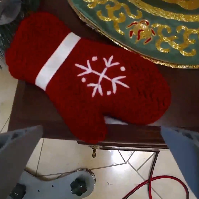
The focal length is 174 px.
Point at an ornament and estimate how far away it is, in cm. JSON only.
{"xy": [88, 78], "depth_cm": 12.1}
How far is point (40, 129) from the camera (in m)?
0.10
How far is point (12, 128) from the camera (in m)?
0.13
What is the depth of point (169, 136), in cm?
9.6
